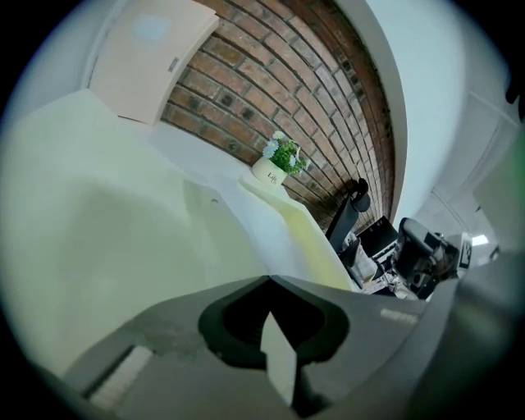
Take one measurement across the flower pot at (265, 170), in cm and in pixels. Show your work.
True span ≈ 11.8 cm
Edges: (255, 163), (281, 183)
Span in the image = sqrt((281 - 255)^2 + (183 - 163)^2) = 33 px
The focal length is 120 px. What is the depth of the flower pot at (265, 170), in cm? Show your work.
Depth = focal length * true span / span in the image = 120 * 11.8 / 33 = 42.9 cm
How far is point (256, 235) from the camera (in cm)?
22.6
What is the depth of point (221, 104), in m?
0.29
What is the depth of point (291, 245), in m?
0.28
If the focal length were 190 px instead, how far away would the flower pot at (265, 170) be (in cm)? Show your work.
Depth = focal length * true span / span in the image = 190 * 11.8 / 33 = 67.9 cm
